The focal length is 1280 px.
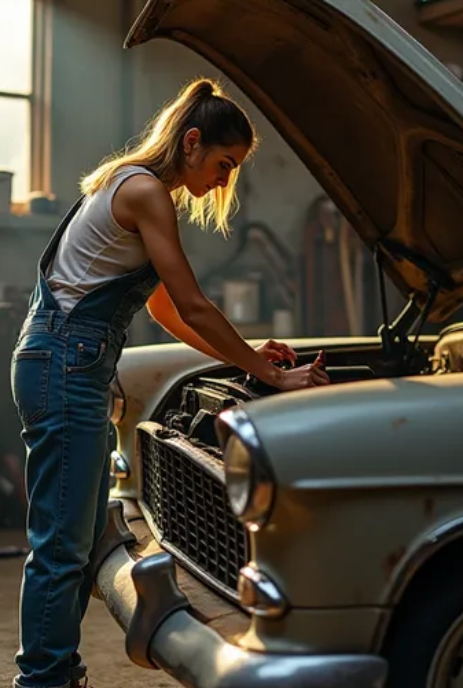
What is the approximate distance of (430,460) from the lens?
7.55 ft

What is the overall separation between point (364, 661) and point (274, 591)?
203 mm

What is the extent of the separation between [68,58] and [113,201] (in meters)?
4.22

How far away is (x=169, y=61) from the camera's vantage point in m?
7.14

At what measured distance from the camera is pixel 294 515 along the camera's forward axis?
230 cm

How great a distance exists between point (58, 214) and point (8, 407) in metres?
1.06

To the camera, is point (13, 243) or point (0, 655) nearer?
point (0, 655)

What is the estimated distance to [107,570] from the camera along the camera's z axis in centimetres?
316

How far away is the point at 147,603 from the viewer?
2683 millimetres

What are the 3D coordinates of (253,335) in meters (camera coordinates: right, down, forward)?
(0.12, -0.05, 7.18)

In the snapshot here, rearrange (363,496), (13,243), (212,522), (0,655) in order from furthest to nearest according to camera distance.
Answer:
1. (13,243)
2. (0,655)
3. (212,522)
4. (363,496)

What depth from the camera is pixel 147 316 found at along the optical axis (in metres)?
6.93

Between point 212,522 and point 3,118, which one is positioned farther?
point 3,118

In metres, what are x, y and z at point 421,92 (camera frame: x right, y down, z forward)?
(0.43, -0.57, 2.89)

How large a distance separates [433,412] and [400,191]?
51.6 inches

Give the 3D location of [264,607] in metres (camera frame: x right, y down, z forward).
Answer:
(0.06, 0.48, 2.33)

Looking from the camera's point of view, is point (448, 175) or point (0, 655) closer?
point (448, 175)

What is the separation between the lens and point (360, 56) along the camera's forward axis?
2.96 m

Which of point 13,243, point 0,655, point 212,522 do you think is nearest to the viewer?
point 212,522

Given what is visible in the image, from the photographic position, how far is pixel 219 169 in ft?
9.81

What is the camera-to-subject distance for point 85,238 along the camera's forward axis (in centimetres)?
296

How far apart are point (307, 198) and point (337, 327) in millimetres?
779

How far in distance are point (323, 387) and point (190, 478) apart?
725 millimetres
